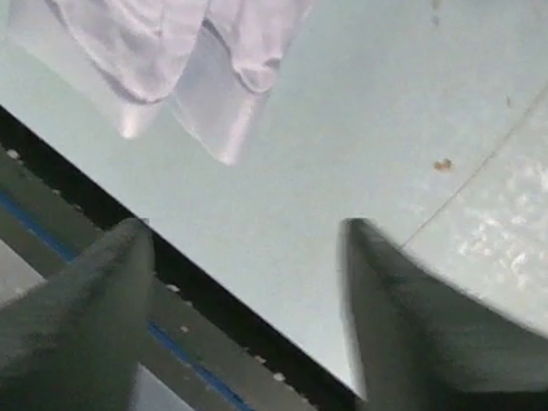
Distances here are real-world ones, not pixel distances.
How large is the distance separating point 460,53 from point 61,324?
0.358 feet

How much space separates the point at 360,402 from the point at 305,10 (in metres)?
0.197

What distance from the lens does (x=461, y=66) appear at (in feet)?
0.508

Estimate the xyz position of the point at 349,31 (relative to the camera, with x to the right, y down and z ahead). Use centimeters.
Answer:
(1.9, -4.4, 16.7)

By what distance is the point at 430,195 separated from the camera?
7.45 inches

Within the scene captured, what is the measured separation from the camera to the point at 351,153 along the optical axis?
0.647 ft

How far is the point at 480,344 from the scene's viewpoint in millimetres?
79

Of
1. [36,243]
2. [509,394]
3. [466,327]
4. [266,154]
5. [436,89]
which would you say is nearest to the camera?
[509,394]

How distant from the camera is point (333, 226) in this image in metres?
0.225

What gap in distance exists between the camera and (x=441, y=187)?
7.27 inches

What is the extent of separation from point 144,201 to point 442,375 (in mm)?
238

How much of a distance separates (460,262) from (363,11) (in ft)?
0.267

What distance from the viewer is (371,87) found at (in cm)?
17.5

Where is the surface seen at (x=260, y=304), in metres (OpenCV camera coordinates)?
(-0.006, 0.042, 0.293)

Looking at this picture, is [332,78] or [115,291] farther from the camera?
[332,78]

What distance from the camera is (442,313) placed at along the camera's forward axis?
9.1 centimetres

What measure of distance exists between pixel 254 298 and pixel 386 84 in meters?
0.145

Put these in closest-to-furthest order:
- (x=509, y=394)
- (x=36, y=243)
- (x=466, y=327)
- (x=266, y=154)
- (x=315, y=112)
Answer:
(x=509, y=394), (x=466, y=327), (x=315, y=112), (x=266, y=154), (x=36, y=243)

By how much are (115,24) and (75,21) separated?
0.51 inches

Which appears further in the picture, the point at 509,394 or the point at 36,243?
the point at 36,243

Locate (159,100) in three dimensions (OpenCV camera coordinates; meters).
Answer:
(-0.033, -0.030, 0.188)

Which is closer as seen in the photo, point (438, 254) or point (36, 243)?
point (438, 254)

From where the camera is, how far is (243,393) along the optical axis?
367mm
